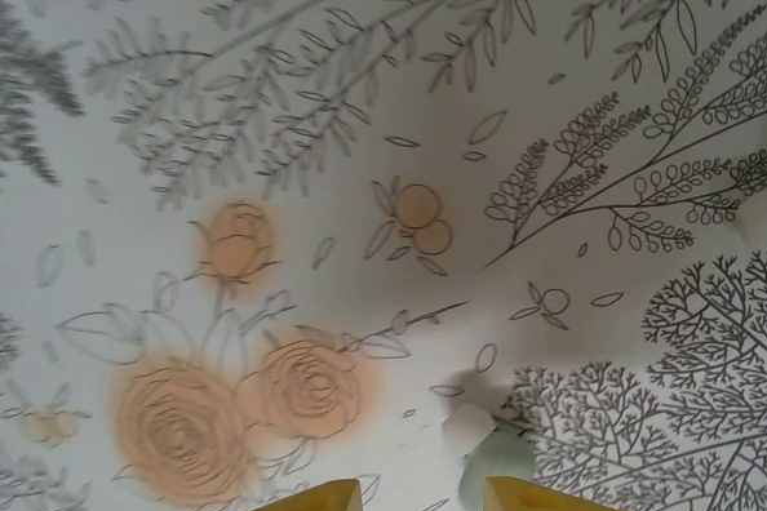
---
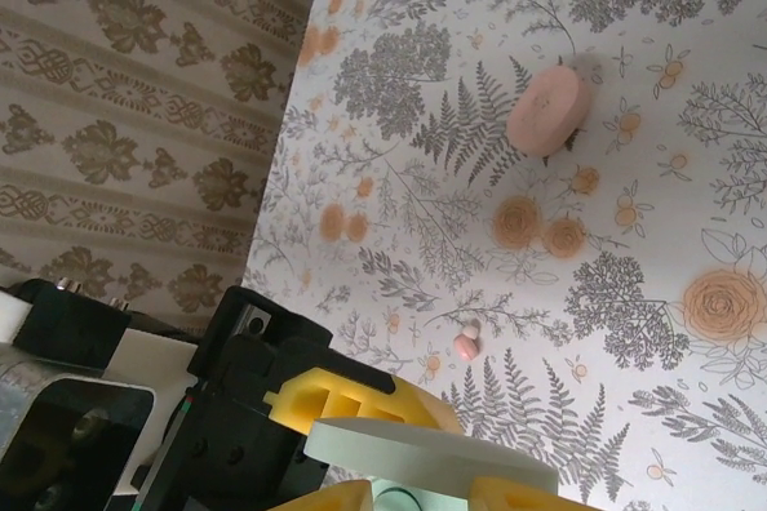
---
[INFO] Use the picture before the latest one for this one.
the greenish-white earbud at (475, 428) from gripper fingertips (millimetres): 30
